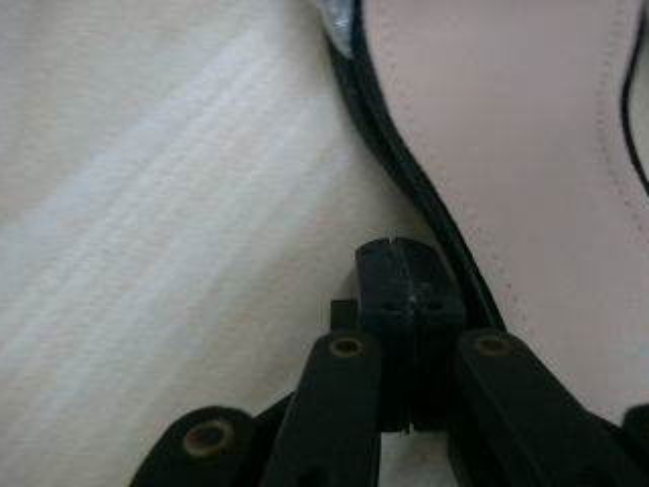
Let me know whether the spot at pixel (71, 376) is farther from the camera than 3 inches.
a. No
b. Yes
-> b
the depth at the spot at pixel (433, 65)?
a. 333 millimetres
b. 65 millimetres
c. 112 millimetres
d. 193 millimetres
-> c
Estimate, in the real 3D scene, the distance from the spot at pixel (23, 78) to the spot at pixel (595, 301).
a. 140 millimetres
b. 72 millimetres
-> a
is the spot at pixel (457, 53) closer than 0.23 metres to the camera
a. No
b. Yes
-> b
